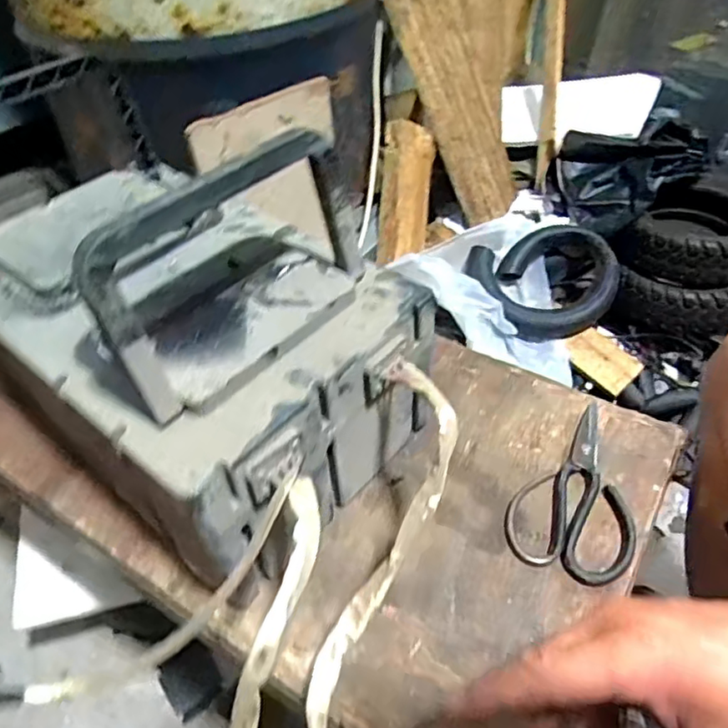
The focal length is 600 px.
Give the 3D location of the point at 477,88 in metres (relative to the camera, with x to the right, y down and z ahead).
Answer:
(0.199, -0.486, 1.065)

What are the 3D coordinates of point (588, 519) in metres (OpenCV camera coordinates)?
(0.171, 0.118, 0.460)

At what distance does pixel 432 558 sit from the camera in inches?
17.67

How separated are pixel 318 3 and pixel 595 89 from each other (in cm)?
59.9

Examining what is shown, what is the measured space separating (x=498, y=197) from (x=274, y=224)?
66.6 centimetres

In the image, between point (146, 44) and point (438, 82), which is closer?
point (146, 44)

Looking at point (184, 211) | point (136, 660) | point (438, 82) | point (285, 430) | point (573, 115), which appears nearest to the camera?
point (184, 211)

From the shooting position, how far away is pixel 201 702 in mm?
728

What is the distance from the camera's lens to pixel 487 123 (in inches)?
41.88

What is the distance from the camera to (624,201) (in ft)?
3.312

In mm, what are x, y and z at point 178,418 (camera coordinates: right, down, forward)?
(-111, 33, 362)

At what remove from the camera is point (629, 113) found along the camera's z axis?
116.2 cm

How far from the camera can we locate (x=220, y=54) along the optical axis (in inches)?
32.75

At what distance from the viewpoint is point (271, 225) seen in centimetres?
51.7

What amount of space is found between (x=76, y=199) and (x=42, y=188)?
3.048 feet

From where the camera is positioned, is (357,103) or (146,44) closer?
(146,44)

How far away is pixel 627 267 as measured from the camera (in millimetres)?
1033

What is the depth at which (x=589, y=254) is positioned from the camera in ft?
3.373

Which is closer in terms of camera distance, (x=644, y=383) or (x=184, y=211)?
(x=184, y=211)

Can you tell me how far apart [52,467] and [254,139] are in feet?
1.768

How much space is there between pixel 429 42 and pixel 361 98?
0.158m

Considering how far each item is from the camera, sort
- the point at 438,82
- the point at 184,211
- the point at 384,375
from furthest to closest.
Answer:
the point at 438,82, the point at 384,375, the point at 184,211

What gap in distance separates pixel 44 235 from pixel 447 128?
75.9cm
